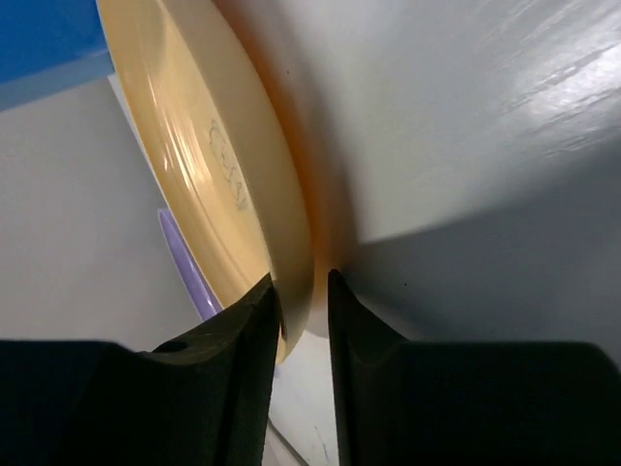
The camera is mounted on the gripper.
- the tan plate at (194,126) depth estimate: 21.1 centimetres.
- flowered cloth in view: False.
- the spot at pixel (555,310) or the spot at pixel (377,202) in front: The spot at pixel (555,310).
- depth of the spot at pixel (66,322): 53.5 centimetres.
